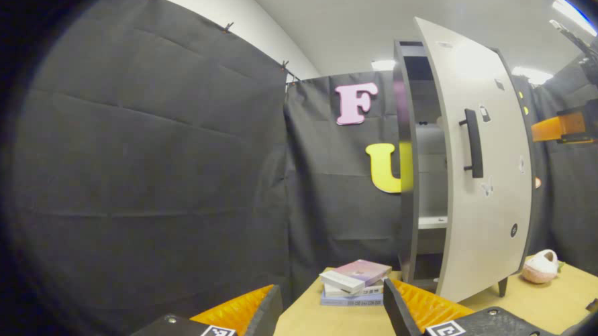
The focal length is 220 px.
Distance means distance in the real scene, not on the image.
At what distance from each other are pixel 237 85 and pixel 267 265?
1.128m

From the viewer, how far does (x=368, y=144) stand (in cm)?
122.7

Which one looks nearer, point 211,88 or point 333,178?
point 211,88

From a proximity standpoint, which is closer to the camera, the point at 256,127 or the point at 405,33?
the point at 256,127

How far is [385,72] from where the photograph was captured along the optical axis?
132.2 centimetres

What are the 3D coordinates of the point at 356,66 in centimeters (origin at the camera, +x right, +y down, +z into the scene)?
(92.8, -197.2, 317.8)

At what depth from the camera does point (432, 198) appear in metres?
0.722

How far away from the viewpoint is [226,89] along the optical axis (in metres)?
1.000

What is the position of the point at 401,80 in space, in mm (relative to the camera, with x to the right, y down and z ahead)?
(329, -335, 599)

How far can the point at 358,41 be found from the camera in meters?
2.496

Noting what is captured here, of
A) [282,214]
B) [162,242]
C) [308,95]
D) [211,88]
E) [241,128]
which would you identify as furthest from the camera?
[308,95]

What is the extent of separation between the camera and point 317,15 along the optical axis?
2.050 m

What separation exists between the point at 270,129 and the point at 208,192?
622 millimetres

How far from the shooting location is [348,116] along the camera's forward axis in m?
1.338

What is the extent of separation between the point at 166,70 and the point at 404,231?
120.5 cm

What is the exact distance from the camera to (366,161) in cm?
119.5

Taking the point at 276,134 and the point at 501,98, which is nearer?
the point at 501,98

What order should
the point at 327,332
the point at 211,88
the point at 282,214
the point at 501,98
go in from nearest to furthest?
the point at 501,98 → the point at 327,332 → the point at 211,88 → the point at 282,214

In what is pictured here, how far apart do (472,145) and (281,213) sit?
3.664 ft

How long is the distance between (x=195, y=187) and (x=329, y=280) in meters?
0.657

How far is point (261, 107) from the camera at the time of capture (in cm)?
124.4

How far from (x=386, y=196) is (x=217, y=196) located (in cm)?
87.4

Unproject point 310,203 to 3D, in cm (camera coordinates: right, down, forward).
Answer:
(6.4, 23.6, 123.2)
